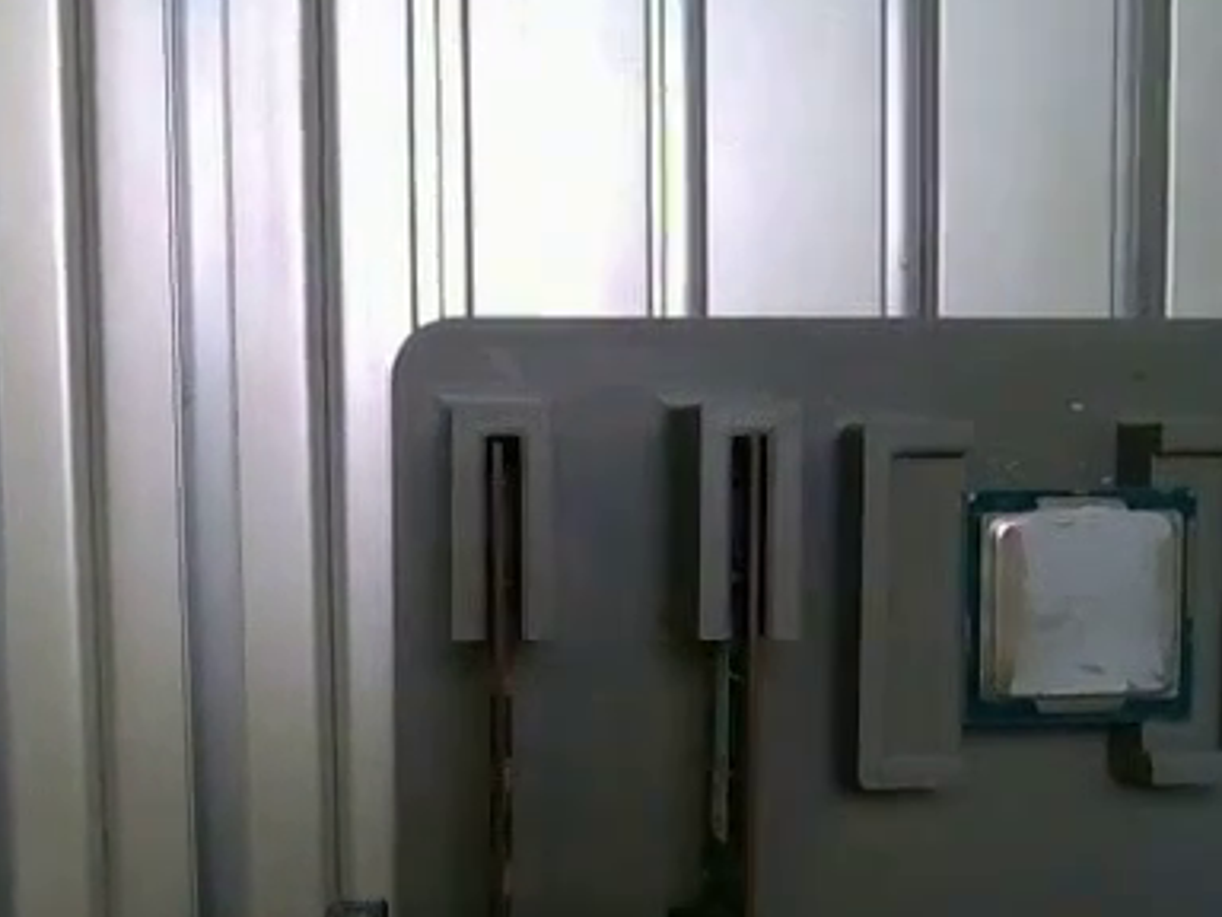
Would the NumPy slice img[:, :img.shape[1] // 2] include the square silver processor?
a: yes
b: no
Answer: b: no
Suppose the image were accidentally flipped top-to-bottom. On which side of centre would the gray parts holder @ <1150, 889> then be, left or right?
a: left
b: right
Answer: b: right
